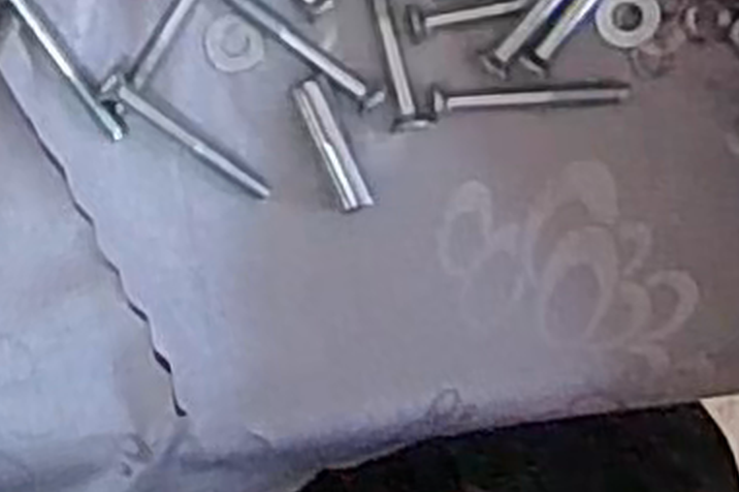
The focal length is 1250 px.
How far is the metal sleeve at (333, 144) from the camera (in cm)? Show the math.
Opposite edges: (304, 80), (358, 210)
Physical size ~ 4.0 cm
Apparent size = sqrt((358 - 304)**2 + (210 - 80)**2) = 141 px
Depth = focal length * physical size / apparent size = 1250 * 4.0 / 141 = 35.5 cm
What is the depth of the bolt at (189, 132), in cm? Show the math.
Opposite edges: (104, 81), (270, 192)
Physical size ~ 5.6 cm
Apparent size = sqrt((270 - 104)**2 + (192 - 81)**2) = 200 px
Depth = focal length * physical size / apparent size = 1250 * 5.6 / 200 = 35.0 cm
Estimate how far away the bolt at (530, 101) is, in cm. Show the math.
Opposite edges: (430, 102), (629, 94)
Physical size ~ 5.6 cm
Apparent size = sqrt((629 - 430)**2 + (102 - 94)**2) = 199 px
Depth = focal length * physical size / apparent size = 1250 * 5.6 / 199 = 35.2 cm
